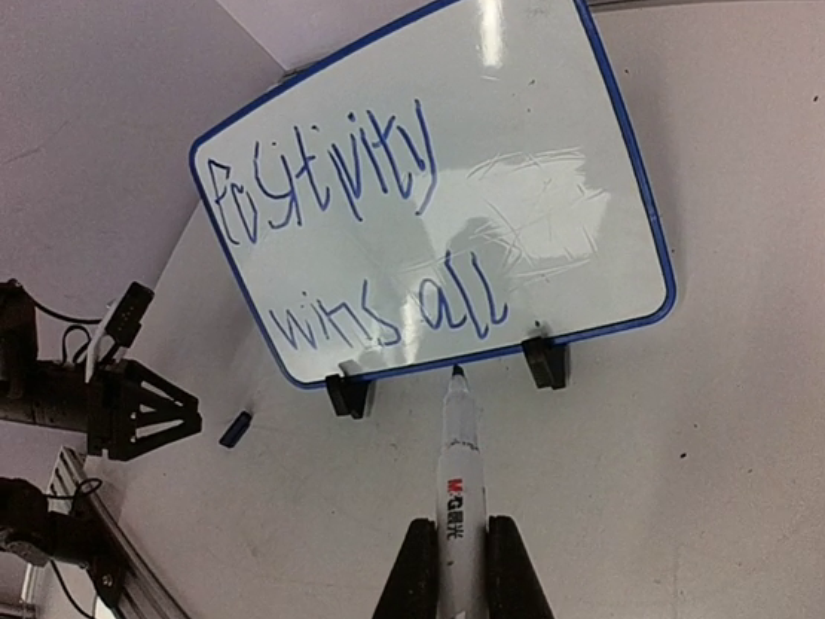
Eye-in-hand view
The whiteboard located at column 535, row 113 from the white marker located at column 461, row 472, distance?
201 mm

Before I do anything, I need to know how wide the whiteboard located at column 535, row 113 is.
208 mm

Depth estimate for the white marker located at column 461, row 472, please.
101 mm

